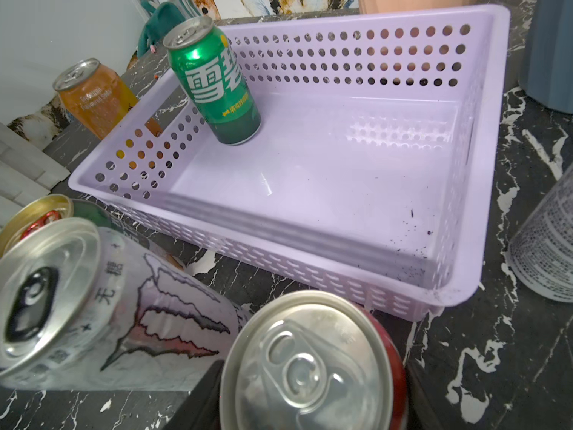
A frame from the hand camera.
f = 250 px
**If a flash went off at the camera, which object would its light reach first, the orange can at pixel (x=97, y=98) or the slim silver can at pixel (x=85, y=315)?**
the slim silver can

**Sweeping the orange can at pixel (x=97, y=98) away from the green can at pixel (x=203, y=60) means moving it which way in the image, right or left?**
left

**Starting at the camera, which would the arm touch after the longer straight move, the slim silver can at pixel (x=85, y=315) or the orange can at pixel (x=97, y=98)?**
the orange can

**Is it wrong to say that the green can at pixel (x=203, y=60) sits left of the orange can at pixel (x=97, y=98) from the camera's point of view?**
yes

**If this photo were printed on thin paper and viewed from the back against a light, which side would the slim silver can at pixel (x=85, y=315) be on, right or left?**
right

